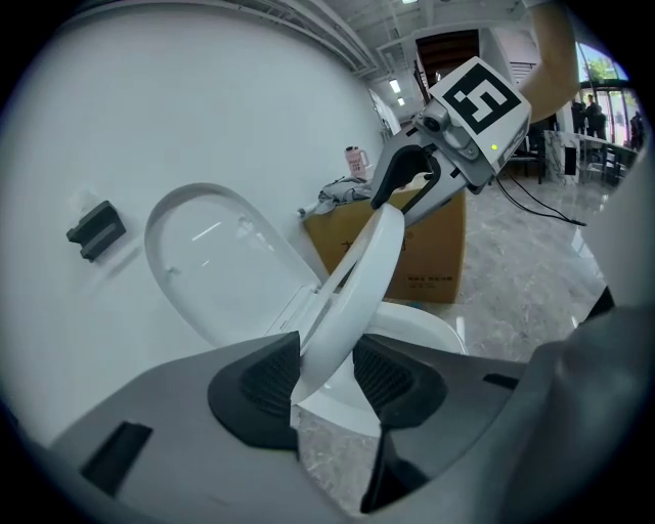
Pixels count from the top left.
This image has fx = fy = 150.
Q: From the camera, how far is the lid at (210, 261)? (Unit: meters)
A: I'd say 0.368 m.
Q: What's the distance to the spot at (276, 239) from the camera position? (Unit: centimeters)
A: Its depth is about 50.4 cm.
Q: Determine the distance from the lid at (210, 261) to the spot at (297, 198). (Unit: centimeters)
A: About 63.6 cm.
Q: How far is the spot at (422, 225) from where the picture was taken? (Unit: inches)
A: The spot at (422, 225) sits about 22.0 in away.
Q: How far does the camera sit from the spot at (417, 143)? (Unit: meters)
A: That's 0.133 m.
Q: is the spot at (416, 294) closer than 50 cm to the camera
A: Nope
